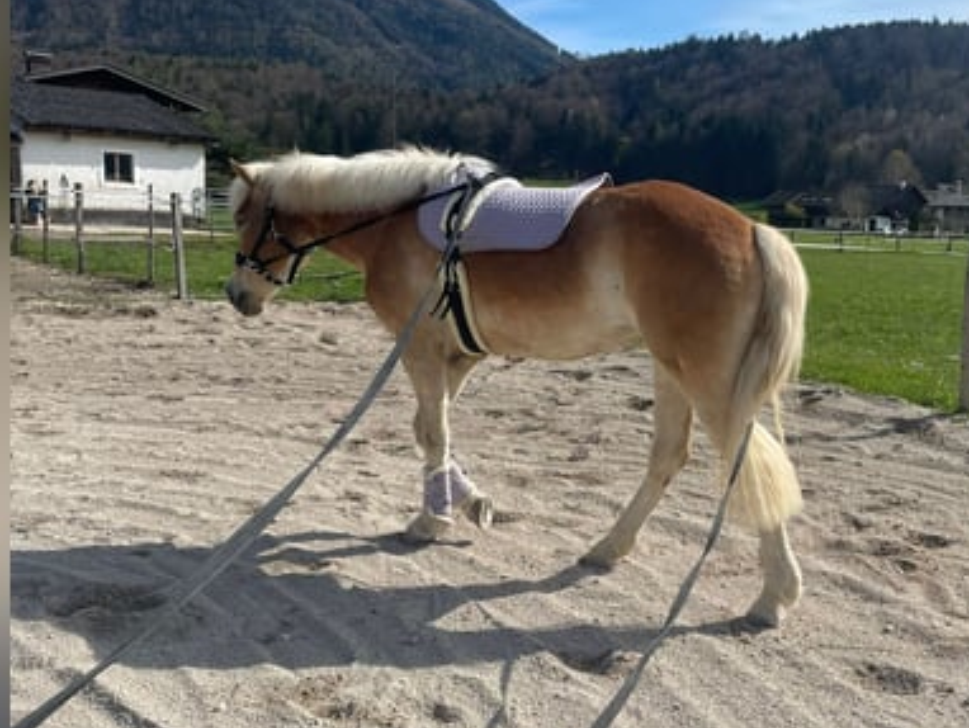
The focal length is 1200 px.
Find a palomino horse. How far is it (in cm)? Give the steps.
Position in the image: (561, 315)
Edge pixels: (237, 188), (774, 407)
Size in the image = √((774 - 237)² + (407 - 188)²) = 580 px
Actual size ≈ 205.0 cm
Distance from the camera = focal length × actual size / size in the image = 1200 × 205.0 / 580 = 424.1 cm
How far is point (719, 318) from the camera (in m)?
3.965
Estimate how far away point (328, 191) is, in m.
4.809
